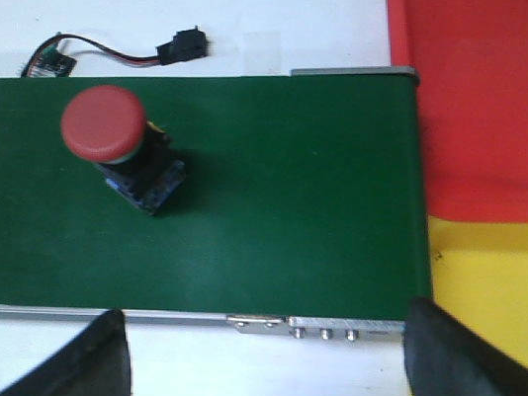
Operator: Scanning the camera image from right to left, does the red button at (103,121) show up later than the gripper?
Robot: Yes.
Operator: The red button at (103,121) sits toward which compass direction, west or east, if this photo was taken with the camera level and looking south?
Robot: East.
